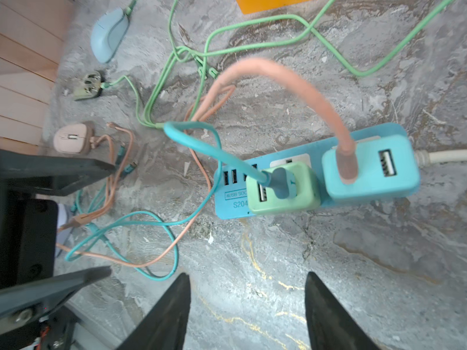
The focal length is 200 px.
What distance lies between the green charger block near (x=307, y=199) and the tips of the gripper?
=> 5.0 cm
